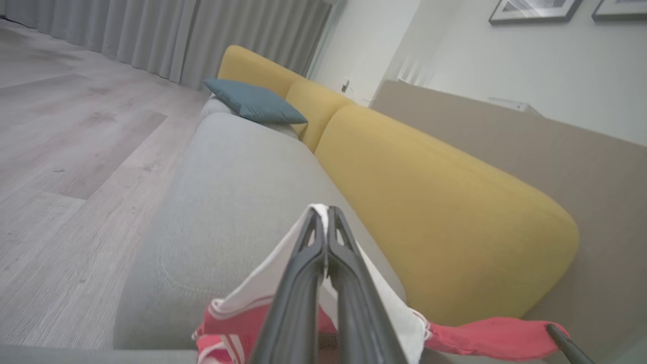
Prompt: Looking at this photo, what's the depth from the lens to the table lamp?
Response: I can't spot any table lamp.

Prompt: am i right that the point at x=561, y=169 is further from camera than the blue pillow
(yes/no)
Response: no

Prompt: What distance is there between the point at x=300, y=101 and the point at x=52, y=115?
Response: 1.47 m

